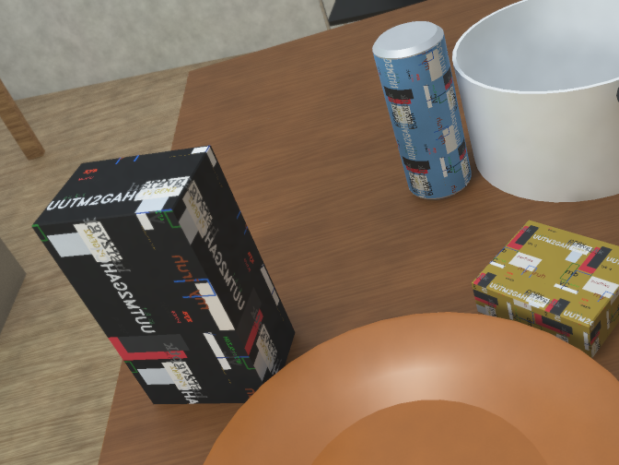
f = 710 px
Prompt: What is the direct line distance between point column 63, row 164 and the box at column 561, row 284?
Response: Approximately 232.9 centimetres.

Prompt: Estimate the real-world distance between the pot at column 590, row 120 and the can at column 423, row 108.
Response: Approximately 11.7 centimetres.

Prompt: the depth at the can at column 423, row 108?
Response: Approximately 51.9 centimetres.

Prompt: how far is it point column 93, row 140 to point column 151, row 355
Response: Approximately 227.8 centimetres.

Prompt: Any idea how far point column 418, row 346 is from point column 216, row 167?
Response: Approximately 16.4 centimetres.

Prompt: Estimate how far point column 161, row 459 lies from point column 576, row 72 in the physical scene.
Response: Approximately 47.0 centimetres.

